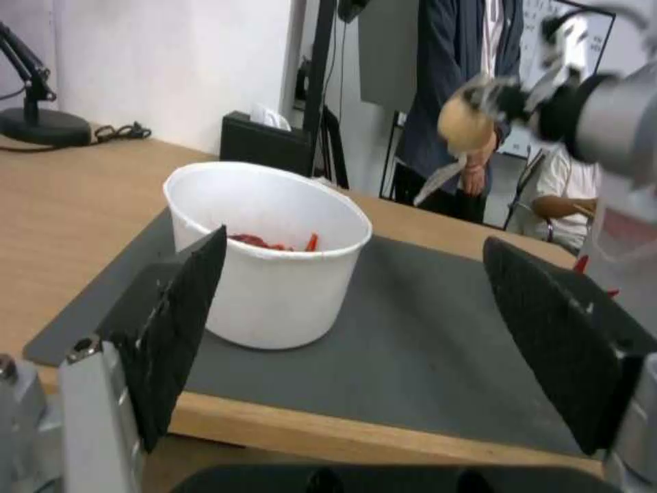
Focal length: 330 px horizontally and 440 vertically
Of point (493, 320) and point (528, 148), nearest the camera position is point (493, 320).
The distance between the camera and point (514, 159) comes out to 303.0 centimetres.
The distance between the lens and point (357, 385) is 32.8 centimetres.
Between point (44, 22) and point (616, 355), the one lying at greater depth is point (44, 22).
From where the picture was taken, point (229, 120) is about 72.8 centimetres away.
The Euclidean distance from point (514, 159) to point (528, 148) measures 14.2 centimetres.
